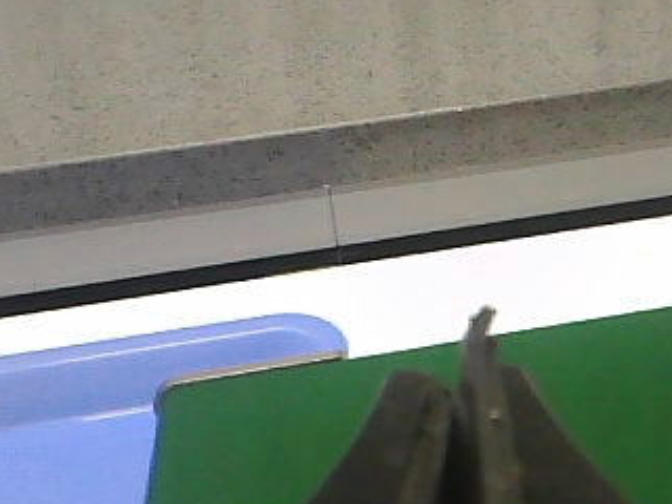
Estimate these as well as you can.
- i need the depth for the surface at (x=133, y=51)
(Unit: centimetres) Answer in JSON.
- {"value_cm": 68.4}
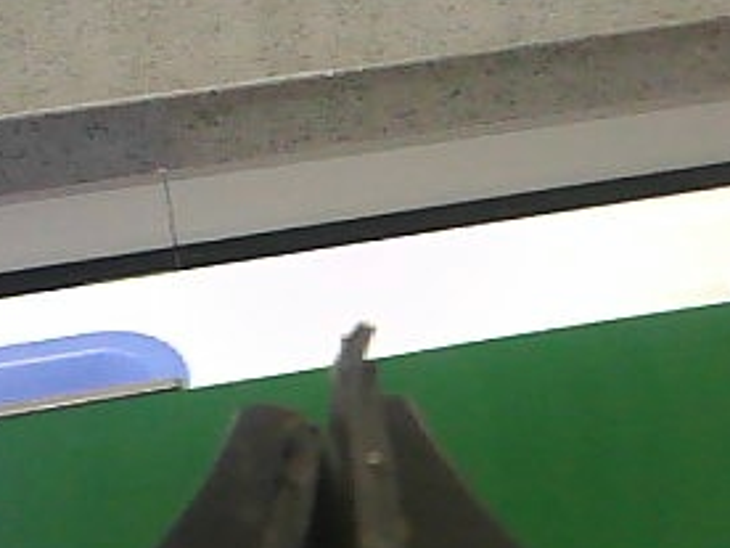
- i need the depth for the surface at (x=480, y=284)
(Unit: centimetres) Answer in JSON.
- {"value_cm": 58.5}
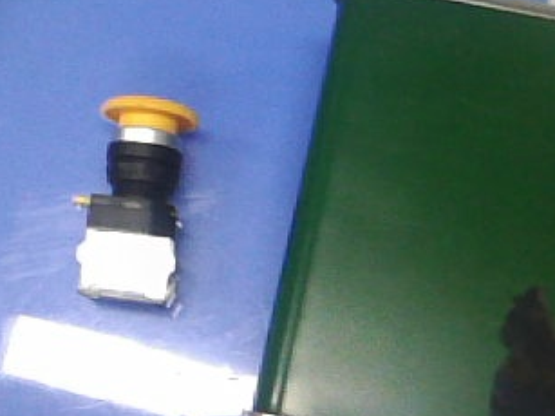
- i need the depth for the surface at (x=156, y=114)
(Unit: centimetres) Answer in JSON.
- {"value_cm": 33.1}
